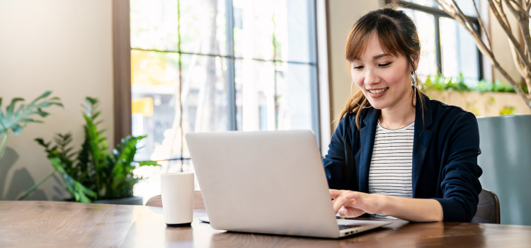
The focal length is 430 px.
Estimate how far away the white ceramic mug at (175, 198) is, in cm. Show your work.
Opposite edges: (176, 172), (178, 224)
Actual span ≈ 11.3 cm
Apparent span = √((178 - 176)² + (224 - 172)²) = 52 px
Distance from the camera = focal length × actual span / apparent span = 430 × 11.3 / 52 = 93.4 cm
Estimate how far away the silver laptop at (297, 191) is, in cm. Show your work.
Opposite edges: (210, 222), (389, 222)
Actual span ≈ 31.4 cm
Apparent span = 389 - 210 = 179 px
Distance from the camera = focal length × actual span / apparent span = 430 × 31.4 / 179 = 75.4 cm
